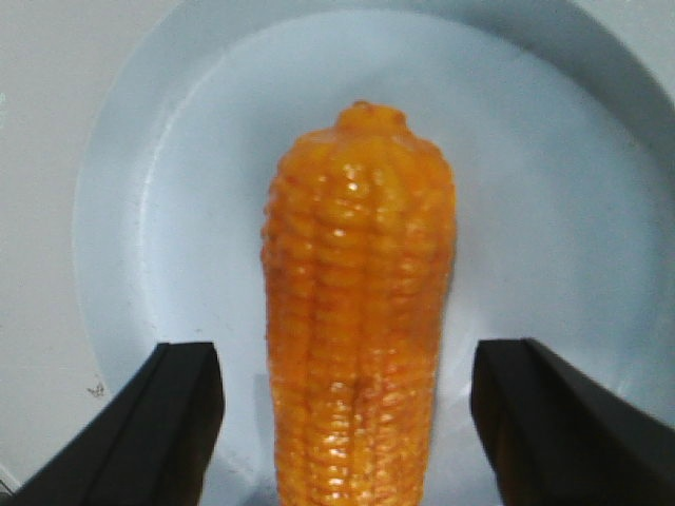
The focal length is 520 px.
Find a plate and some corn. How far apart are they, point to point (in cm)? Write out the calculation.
Plate: at (565, 211), depth ≈ 13.0 cm
Corn: at (360, 227), depth ≈ 11.3 cm
Difference across the image ≈ 5.2 cm
Depth difference = 13.0 − 11.3 = 1.7 cm
Straight-line distance = √(difference across the image² + depth difference²) = √(5.2² + 1.7²) = 5.5 cm
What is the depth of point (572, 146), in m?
0.127
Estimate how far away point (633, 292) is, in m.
0.128
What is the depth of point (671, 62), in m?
0.116
